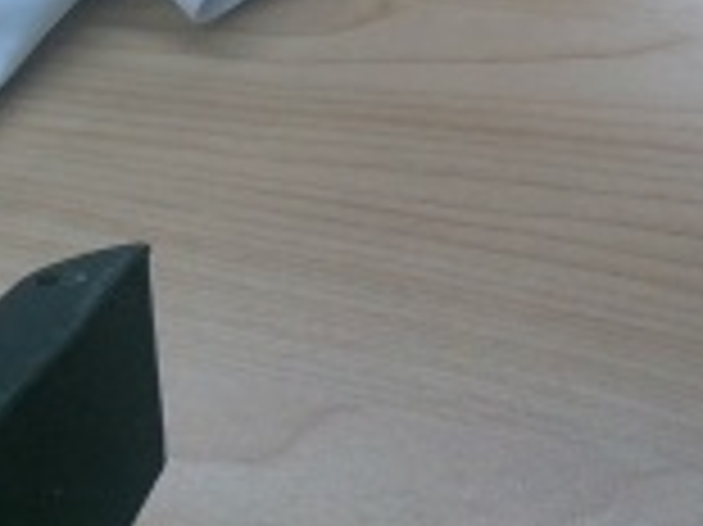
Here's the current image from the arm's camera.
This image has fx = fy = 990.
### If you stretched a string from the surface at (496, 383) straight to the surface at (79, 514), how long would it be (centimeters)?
10.0

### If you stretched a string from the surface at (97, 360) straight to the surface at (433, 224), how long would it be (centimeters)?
11.2

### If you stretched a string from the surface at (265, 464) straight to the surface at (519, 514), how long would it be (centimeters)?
4.3

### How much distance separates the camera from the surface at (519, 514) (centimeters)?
15.8

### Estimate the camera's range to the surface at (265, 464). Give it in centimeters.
16.9

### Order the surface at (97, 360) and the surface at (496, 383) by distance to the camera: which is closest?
surface at (97, 360)

